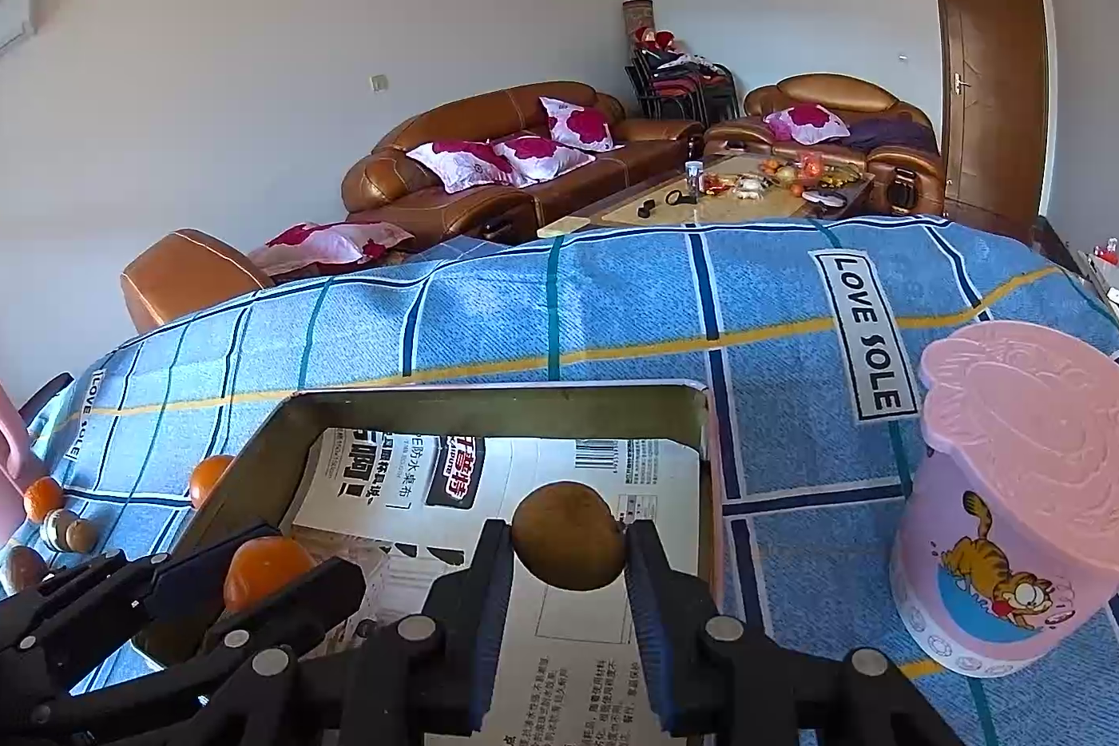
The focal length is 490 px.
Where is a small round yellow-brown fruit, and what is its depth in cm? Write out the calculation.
Pixel: (569, 540)
Edges: (535, 489), (600, 587)
Size in the image = sqrt((600 - 535)**2 + (587 - 489)**2) = 118 px
True size ~ 2.8 cm
Depth = focal length * true size / size in the image = 490 * 2.8 / 118 = 11.6 cm
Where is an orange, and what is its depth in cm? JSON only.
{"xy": [263, 565], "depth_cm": 12.2}
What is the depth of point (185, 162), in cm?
151.5
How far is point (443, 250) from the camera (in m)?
1.417
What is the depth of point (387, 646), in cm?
7.0
